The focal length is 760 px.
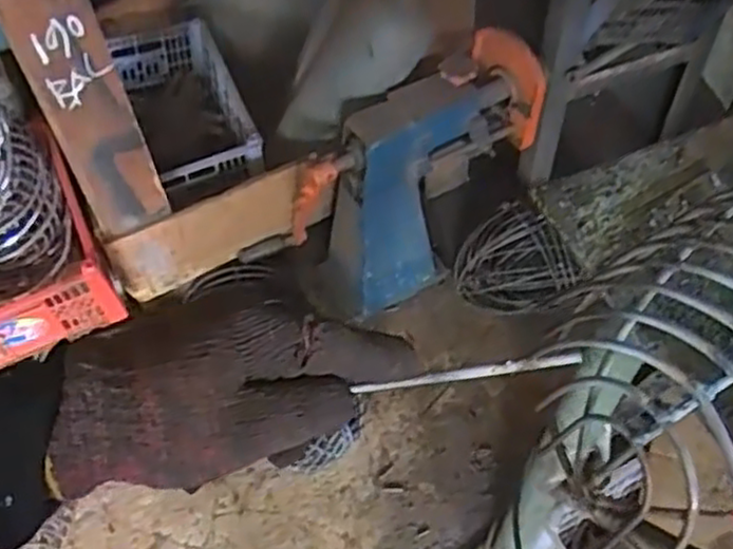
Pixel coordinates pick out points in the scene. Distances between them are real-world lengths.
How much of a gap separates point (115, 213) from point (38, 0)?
0.44 metres

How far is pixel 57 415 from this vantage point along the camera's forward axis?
0.30m

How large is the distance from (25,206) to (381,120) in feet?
2.16

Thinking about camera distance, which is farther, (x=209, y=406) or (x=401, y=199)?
(x=401, y=199)

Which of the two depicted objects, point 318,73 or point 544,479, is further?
point 318,73

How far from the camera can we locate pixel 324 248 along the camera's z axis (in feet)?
5.11

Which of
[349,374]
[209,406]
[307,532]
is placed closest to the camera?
[209,406]

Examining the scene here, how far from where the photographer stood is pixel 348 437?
1.34 meters

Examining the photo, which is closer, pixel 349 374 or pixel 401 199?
pixel 349 374

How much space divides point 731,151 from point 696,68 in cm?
106.4

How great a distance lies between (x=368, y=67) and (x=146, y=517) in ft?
2.85

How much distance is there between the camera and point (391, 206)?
1.35 meters

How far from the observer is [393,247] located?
1.42 m

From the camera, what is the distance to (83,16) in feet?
3.41

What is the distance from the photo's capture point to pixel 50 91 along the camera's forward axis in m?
1.12

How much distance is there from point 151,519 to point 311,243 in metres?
0.60

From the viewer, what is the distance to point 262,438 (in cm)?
31.8

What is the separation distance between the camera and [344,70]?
4.403ft

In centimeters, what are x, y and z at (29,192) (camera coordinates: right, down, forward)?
(-60.8, -14.8, 136.8)

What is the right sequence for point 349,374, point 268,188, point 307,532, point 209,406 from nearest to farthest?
point 209,406 → point 349,374 → point 307,532 → point 268,188

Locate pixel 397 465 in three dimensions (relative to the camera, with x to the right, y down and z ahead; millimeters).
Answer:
(56, 342, 1359)

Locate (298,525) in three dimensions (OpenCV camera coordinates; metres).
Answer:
(-0.117, 0.431, 1.304)

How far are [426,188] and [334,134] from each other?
1.046 feet
